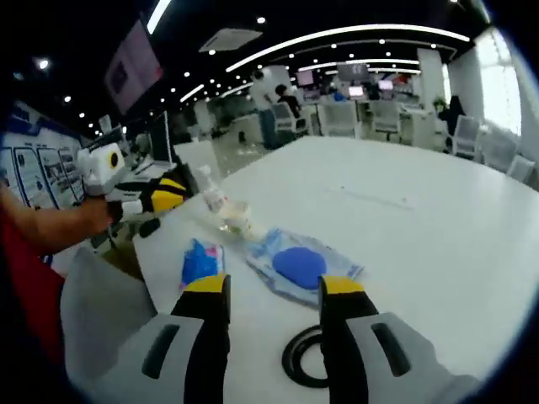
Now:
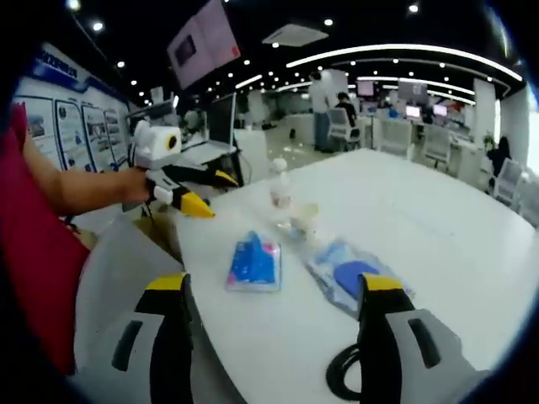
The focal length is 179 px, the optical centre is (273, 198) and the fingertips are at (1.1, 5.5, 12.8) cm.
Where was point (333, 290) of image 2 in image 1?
[273, 280]
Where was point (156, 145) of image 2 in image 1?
[100, 168]
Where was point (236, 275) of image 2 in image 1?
[185, 282]
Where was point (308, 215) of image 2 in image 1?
[238, 214]
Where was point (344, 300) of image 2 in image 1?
[286, 287]
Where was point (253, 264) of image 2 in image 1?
[197, 269]
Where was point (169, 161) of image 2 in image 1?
[117, 180]
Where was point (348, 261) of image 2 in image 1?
[286, 249]
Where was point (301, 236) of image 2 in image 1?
[238, 235]
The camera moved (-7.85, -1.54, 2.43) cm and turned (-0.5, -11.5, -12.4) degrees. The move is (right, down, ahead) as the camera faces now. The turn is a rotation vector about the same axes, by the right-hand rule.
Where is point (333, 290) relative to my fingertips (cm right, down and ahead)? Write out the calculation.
Same point in image 1: (273, 280)
Lens distortion: too large to triangulate
Depth ≈ 27.6 cm
Right of the camera ≈ 10.7 cm
Down from the camera ≈ 16.4 cm
Offset = (right, down, depth) − fingertips = (10.7, 16.4, 27.6) − (1.1, 5.5, 12.8) = (9.6, 10.9, 14.8) cm
Would closing now pinch that exact spot? no
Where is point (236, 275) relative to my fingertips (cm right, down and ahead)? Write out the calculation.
Same point in image 1: (185, 282)
Lens distortion: too large to triangulate
Depth ≈ 32.2 cm
Right of the camera ≈ -7.2 cm
Down from the camera ≈ 15.1 cm
Offset = (right, down, depth) − fingertips = (-7.2, 15.1, 32.2) − (1.1, 5.5, 12.8) = (-8.3, 9.6, 19.4) cm
Would closing now pinch that exact spot? no
